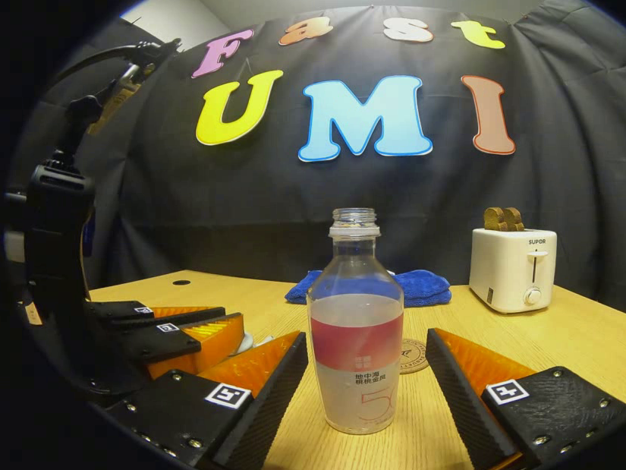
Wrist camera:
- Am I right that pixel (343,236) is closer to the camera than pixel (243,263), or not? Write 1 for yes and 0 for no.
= 1
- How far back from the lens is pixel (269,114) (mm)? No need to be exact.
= 612
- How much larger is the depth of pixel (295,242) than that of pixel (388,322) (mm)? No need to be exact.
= 504
